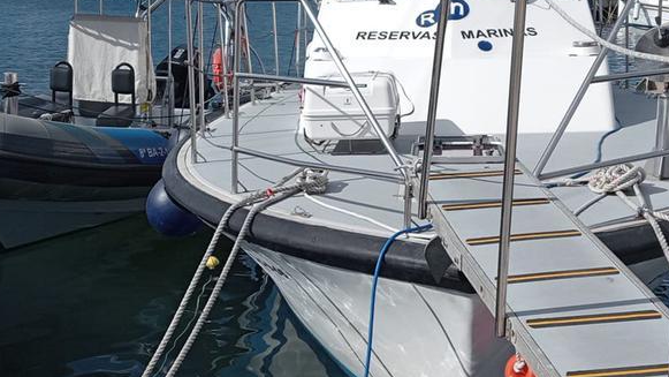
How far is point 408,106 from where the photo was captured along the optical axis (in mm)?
7224

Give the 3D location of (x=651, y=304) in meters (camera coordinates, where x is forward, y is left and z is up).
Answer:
(4.37, -1.50, -0.55)

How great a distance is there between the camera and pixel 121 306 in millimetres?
9033

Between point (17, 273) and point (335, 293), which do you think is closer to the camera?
point (335, 293)

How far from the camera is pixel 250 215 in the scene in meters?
5.54

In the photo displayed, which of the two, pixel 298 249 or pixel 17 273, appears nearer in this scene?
pixel 298 249

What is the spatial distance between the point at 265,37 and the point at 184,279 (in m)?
26.2

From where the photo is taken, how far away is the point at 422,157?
569 centimetres

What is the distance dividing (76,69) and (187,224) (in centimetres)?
459

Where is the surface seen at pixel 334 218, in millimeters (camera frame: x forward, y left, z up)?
(5425, 1, -176)

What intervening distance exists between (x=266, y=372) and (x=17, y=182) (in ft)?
11.9

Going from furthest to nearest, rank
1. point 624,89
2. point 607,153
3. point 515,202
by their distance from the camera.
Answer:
point 624,89
point 607,153
point 515,202

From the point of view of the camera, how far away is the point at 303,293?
6.29 m

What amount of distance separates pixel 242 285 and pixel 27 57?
2139 centimetres

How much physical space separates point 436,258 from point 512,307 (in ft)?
2.31

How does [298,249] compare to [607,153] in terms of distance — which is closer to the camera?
[298,249]

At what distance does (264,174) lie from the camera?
6.48m

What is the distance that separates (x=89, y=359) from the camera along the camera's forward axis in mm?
7853

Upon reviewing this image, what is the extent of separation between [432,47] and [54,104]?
6079 millimetres

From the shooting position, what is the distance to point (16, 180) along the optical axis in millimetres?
9394

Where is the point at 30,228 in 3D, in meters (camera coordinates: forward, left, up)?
(10.33, 3.43, -0.45)

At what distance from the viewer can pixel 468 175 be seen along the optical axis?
5.71m

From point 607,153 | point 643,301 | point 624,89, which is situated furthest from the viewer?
point 624,89
